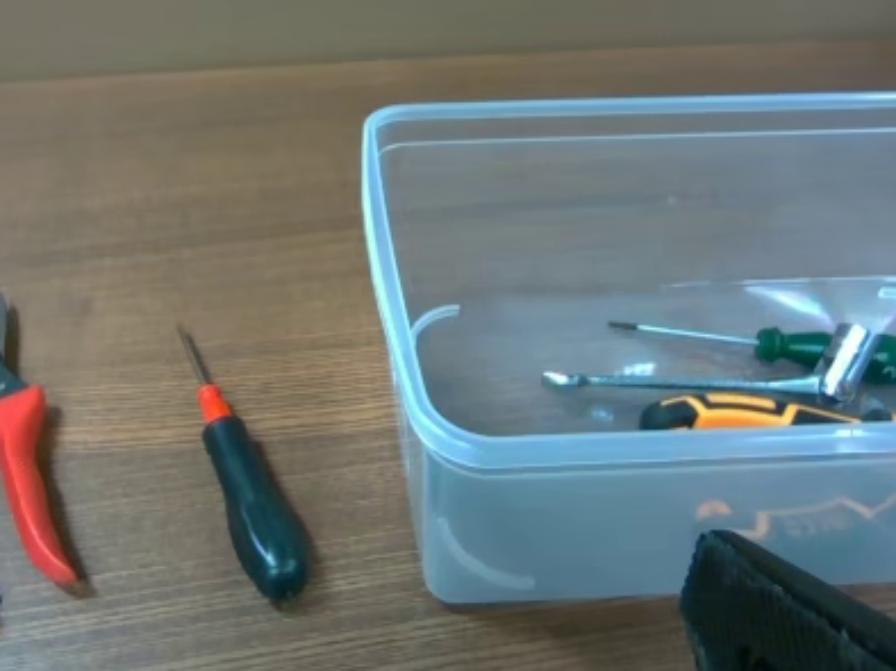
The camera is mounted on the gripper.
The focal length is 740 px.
For the container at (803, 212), what's the left/right correction for the gripper? From here, 8.7 inches to the right.
Estimate depth: the container. About 13.8 inches.
